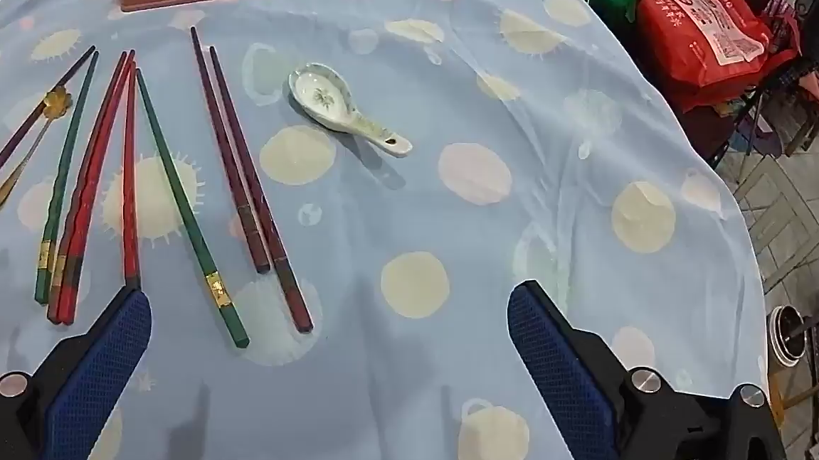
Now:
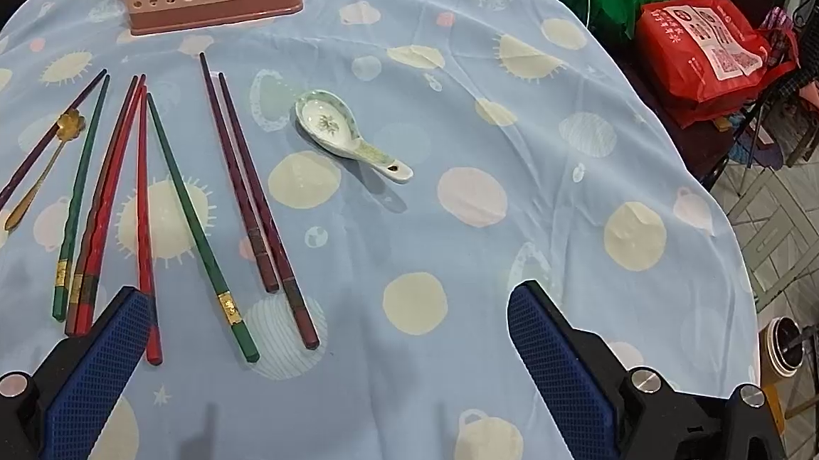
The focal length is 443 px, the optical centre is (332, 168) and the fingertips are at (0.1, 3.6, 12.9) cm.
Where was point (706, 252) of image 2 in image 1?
[716, 235]
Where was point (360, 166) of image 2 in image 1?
[356, 140]
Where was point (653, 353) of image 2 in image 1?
[662, 339]
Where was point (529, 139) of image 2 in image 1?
[533, 115]
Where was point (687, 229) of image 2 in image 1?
[696, 211]
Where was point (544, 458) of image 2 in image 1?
[552, 449]
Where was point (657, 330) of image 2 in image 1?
[666, 315]
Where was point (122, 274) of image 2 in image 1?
[107, 254]
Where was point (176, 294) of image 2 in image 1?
[162, 275]
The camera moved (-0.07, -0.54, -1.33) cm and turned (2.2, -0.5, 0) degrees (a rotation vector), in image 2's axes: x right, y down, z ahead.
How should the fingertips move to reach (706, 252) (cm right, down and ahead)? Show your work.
Match in image 1: (716, 235)
Lens distortion: too large to triangulate
Estimated depth ≈ 21.3 cm
Right of the camera ≈ 25.2 cm
Down from the camera ≈ 5.7 cm
Offset = (right, down, depth) − fingertips = (25.2, 5.7, 21.3) − (0.1, 3.6, 12.9) = (25.1, 2.1, 8.4) cm
Between the fingers? no
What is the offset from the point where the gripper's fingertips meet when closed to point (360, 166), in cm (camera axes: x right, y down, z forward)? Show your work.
Match in image 1: (356, 140)
Lens distortion: small
With the camera's turn undone = (356, 140) rotated by (-2.2, 0.5, 0) degrees = (360, 157)
Shift in y = 157 − 166 = -9 px, too small to triangulate
Estimated depth ≈ 29.0 cm
Right of the camera = (x − centre x) × depth / focal length = (360 − 332) × 29.0 / 443 = 1.8 cm
Down from the camera = (y − centre y) × depth / focal length = (166 − 168) × 29.0 / 443 = -0.1 cm
Offset = (right, down, depth) − fingertips = (1.8, -0.1, 29.0) − (0.1, 3.6, 12.9) = (1.7, -3.7, 16.1) cm
Between the fingers? no
